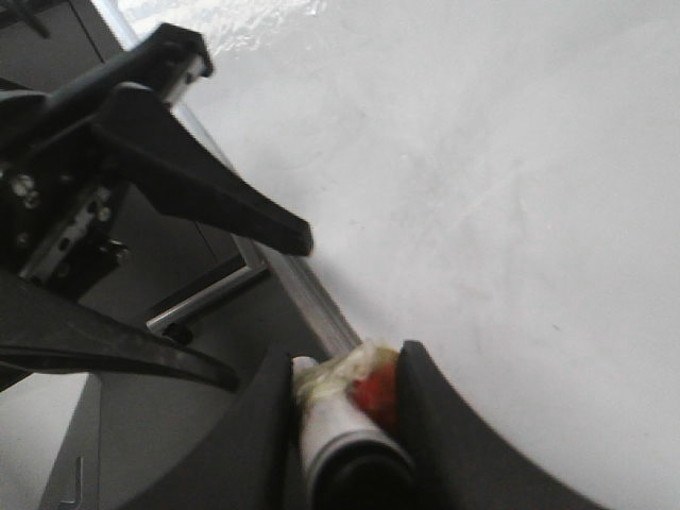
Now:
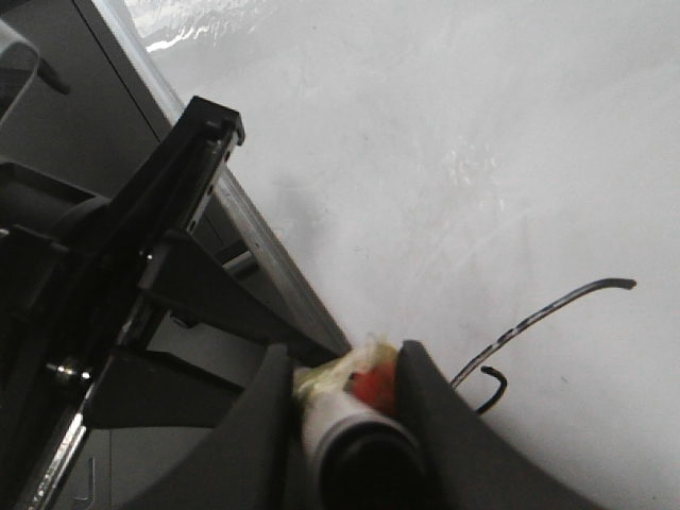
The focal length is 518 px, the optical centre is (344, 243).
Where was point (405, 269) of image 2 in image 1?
[400, 237]
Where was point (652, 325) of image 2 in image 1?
[645, 269]
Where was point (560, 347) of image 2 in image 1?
[553, 300]
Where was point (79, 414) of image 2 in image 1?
moved
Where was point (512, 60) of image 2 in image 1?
[506, 28]
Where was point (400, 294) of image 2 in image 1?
[394, 262]
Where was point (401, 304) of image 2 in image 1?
[395, 272]
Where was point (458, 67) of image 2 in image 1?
[454, 40]
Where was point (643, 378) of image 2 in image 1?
[636, 323]
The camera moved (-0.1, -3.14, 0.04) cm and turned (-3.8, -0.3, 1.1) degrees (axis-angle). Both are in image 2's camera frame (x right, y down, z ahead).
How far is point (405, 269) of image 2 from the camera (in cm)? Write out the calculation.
Same point in image 1: (400, 237)
Lens distortion: small
With the camera's turn undone = (400, 237) rotated by (3.8, 0.3, -1.1) degrees = (402, 201)
Parallax in y = 201 - 269 = -68 px
Pixels from centre = 201 - 243 = -42 px
Depth = (focal length * move down - pixels from centre * move ahead) / parallax = (518 * (-3.14) - (-42) * 0.04) / (-68) = (-1626.52 - (-1.68)) / (-68) = -1624.84 / (-68) = 23.9 cm
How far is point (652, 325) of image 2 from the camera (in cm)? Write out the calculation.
Same point in image 1: (645, 269)
Lens distortion: small
With the camera's turn undone = (645, 269) rotated by (3.8, 0.3, -1.1) degrees = (649, 229)
Parallax in y = 229 - 325 = -96 px
Pixels from centre = 229 - 243 = -14 px
Depth = (focal length * move down - pixels from centre * move ahead) / parallax = (518 * (-3.14) - (-14) * 0.04) / (-96) = (-1626.52 - (-0.56)) / (-96) = -1625.96 / (-96) = 16.9 cm
